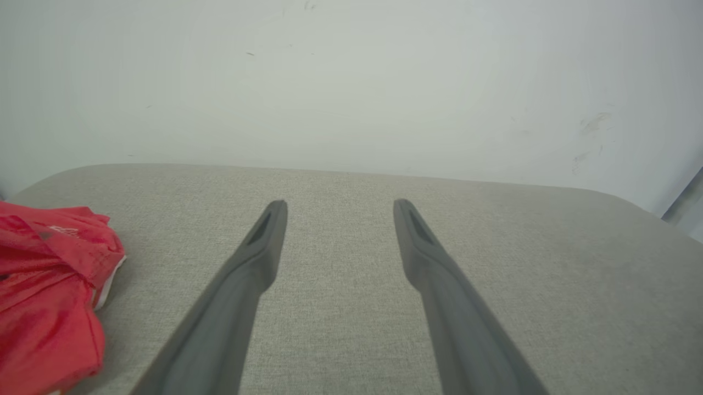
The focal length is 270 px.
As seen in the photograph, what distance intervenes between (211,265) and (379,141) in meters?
0.461

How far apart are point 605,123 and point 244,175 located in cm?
88.0

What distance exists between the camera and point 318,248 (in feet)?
0.933

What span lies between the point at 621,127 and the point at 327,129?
2.555ft

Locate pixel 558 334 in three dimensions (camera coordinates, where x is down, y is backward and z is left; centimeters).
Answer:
(13.0, -23.0, -18.5)

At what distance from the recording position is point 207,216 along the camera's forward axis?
30.9cm

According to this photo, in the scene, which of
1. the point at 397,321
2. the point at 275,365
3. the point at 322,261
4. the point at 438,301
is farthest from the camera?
the point at 322,261

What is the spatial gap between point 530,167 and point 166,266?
814 millimetres

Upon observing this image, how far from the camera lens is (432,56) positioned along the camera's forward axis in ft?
1.791

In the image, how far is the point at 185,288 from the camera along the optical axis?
0.737 feet

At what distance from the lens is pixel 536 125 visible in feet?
2.139

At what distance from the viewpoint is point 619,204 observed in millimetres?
498

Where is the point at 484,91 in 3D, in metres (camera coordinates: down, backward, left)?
(-0.218, -0.595, -0.301)

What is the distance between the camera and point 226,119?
56.0cm

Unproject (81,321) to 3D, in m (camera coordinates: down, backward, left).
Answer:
(0.085, -0.162, 0.170)

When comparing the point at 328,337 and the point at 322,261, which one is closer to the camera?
the point at 328,337

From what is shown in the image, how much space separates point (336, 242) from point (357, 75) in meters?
0.385

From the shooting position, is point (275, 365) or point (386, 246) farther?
point (386, 246)

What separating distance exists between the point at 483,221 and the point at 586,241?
0.145m

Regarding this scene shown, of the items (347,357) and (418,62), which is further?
(418,62)

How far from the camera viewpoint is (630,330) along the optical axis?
0.241 m

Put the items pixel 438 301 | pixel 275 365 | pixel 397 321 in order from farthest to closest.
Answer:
1. pixel 397 321
2. pixel 275 365
3. pixel 438 301

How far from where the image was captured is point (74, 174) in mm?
378
